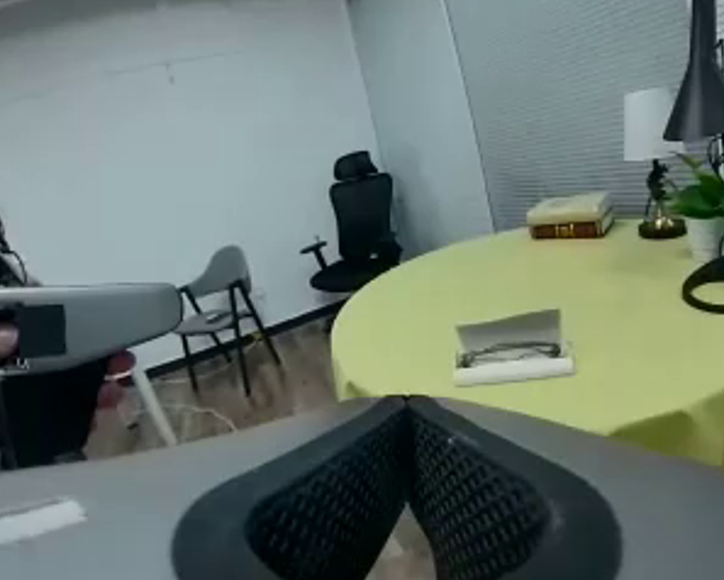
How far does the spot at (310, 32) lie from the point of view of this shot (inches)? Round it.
93 inches, roughly.
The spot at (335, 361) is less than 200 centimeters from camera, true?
Yes
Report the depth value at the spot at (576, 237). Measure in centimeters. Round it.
Its depth is about 94 centimeters.
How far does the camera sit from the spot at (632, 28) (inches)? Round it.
Roughly 30 inches.
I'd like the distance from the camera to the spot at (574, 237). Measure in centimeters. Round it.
Around 94 centimeters.
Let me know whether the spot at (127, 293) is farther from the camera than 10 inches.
No
